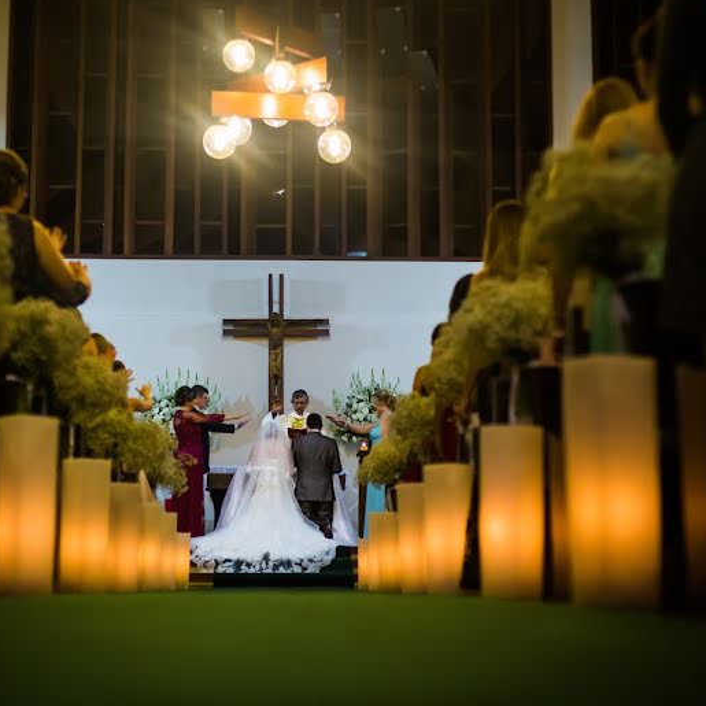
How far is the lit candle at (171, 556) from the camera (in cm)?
670.3
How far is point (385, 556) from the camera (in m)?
6.270
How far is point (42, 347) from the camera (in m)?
4.391
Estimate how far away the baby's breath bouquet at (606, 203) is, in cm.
303.5
